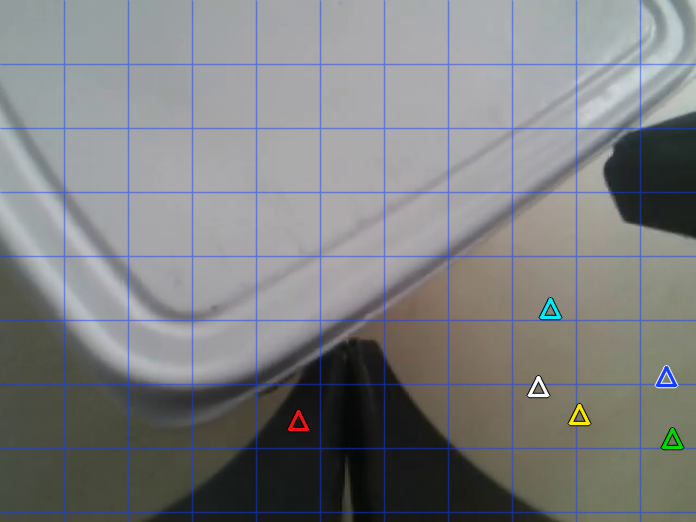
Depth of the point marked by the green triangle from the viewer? 17.6 centimetres.
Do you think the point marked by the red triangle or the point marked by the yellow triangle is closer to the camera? Looks like the point marked by the red triangle.
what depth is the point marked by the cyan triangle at The point marked by the cyan triangle sits about 18.4 centimetres away.
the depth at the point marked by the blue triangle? Somewhere near 18.3 centimetres.
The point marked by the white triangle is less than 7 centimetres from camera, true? Nope.
